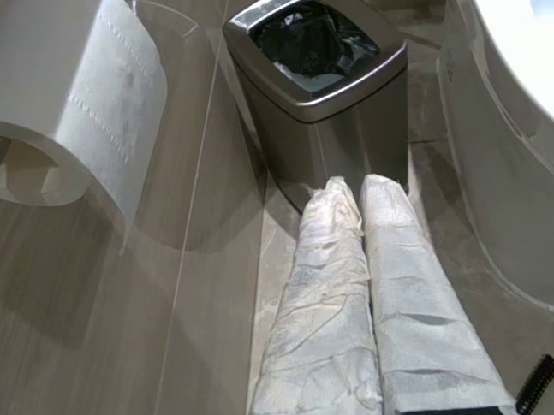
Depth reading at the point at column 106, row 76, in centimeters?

27.3 cm

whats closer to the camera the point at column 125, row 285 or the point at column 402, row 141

the point at column 125, row 285

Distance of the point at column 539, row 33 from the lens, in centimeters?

47.9 cm

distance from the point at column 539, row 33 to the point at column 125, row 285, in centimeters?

41.8 cm

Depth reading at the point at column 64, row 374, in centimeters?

38.4 cm

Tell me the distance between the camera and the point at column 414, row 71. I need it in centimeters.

105.7 cm

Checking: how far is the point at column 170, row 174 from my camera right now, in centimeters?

58.1 cm

